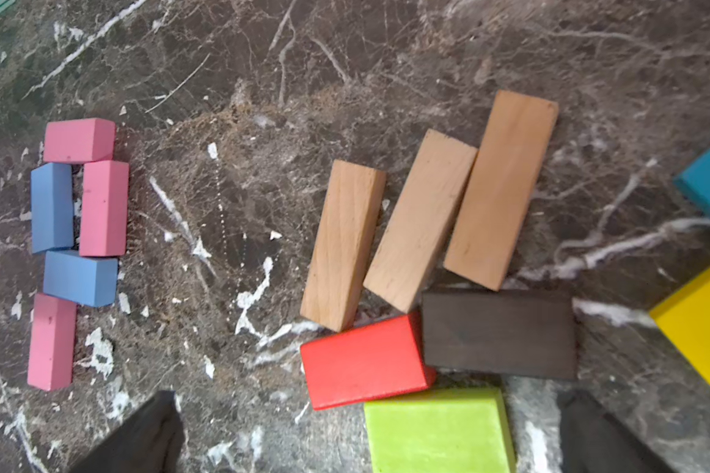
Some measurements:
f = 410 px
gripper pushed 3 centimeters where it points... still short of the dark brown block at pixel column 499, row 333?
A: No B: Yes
B: Yes
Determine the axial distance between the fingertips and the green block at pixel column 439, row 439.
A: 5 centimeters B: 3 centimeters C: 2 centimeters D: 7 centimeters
A: 5 centimeters
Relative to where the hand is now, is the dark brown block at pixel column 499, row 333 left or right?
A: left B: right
B: right
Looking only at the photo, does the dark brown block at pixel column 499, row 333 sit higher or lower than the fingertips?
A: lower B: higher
B: higher
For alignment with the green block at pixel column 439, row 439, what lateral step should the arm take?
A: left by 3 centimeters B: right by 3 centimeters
B: right by 3 centimeters
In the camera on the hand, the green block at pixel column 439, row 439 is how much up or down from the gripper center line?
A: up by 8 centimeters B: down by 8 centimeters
B: down by 8 centimeters
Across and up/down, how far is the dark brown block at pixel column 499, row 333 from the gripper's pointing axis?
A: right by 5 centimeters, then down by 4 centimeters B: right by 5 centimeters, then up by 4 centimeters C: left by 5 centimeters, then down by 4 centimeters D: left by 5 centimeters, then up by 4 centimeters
A: right by 5 centimeters, then down by 4 centimeters
